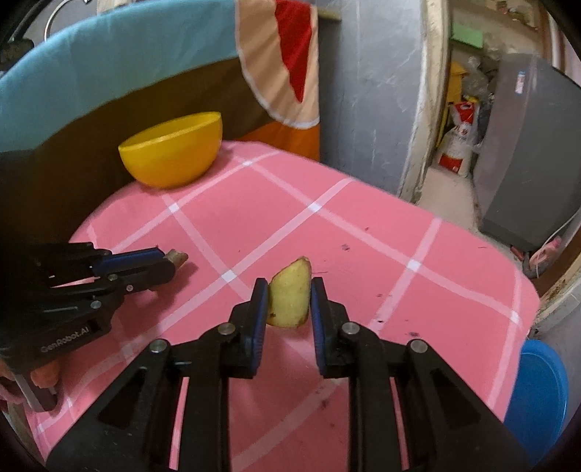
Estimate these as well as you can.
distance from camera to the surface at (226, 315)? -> The camera is 142 millimetres from the surface at (226, 315).
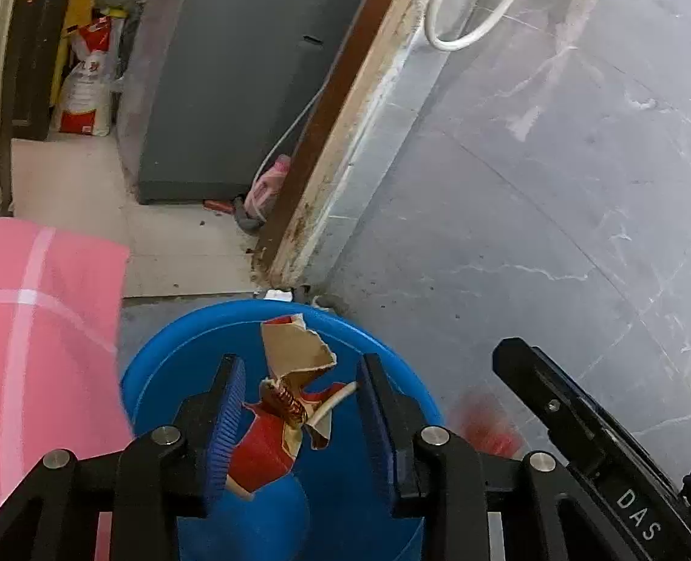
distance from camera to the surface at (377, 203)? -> The camera is 850 millimetres from the surface at (377, 203).
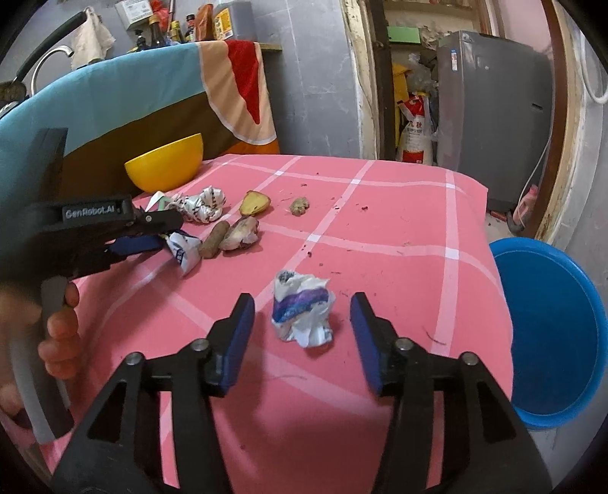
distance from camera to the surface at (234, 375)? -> The camera is 72 millimetres from the surface at (234, 375).
